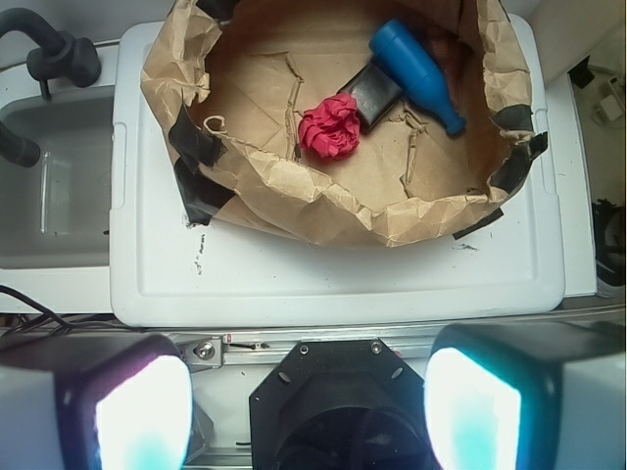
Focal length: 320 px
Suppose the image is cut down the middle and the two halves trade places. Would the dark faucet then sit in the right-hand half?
Yes.
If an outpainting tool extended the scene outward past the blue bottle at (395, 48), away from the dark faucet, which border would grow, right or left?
Right.
